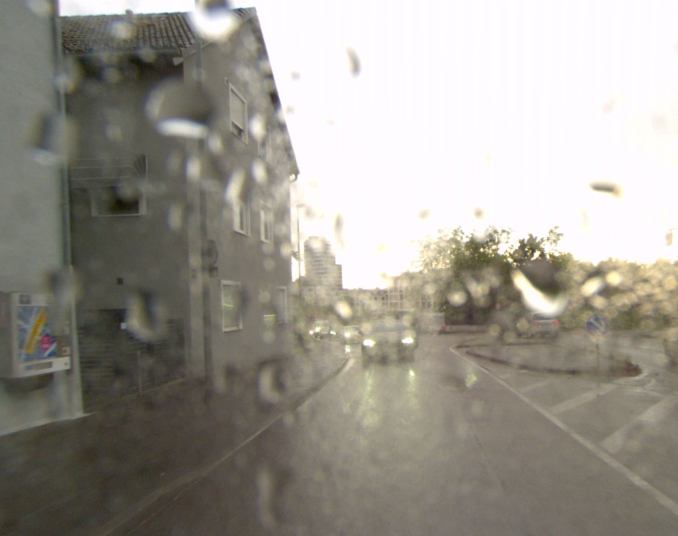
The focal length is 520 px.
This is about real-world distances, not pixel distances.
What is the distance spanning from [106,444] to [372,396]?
16.4ft

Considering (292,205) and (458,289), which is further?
(458,289)

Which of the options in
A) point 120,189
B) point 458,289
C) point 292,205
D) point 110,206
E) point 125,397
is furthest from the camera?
point 458,289

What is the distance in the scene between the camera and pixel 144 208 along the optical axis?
12.5m

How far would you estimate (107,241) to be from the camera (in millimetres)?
12578

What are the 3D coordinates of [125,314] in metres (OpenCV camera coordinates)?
(-4.61, 1.13, 12.40)

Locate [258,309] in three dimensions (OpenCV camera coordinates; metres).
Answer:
(-2.33, 1.35, 16.68)

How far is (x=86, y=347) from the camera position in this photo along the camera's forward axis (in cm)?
981

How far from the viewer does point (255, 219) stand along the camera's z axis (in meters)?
16.9

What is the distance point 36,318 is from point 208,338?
467 cm

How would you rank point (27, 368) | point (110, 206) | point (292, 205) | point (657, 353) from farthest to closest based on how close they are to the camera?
point (292, 205) > point (657, 353) > point (110, 206) > point (27, 368)

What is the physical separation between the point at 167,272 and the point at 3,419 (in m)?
5.74

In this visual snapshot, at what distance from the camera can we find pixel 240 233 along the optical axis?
16.0 metres

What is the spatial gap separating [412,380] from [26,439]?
7939mm

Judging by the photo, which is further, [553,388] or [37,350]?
[553,388]

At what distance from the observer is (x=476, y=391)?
33.0 ft

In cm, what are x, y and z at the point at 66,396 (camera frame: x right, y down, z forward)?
(-373, 185, 778)

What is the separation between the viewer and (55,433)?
24.3ft

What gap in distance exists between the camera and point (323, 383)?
12.1 m

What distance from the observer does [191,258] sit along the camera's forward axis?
12368 millimetres

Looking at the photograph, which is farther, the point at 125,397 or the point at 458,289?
the point at 458,289

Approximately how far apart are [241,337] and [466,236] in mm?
61793

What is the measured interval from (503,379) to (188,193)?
331 inches
